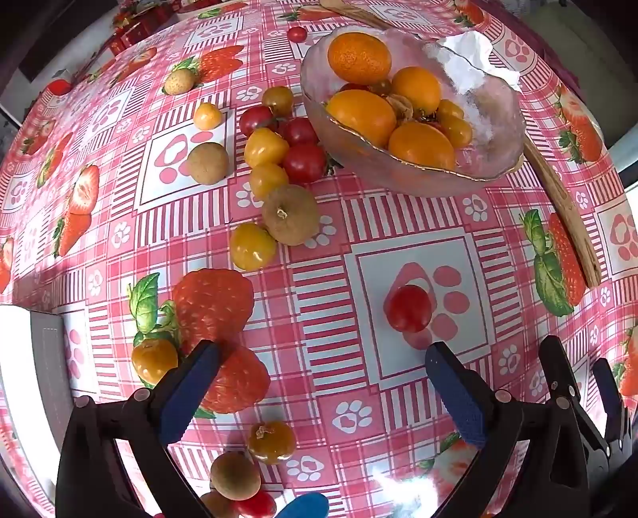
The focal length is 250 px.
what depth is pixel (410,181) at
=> approx. 90 mm
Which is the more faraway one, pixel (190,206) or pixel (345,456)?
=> pixel (190,206)
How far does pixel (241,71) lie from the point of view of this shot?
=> approx. 148 mm
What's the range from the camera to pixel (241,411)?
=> approx. 104 mm
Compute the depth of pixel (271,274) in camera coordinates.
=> approx. 116 mm
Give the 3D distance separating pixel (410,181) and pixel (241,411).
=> approx. 130 mm
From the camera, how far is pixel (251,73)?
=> approx. 147 mm
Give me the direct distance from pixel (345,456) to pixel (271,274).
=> approx. 100 mm
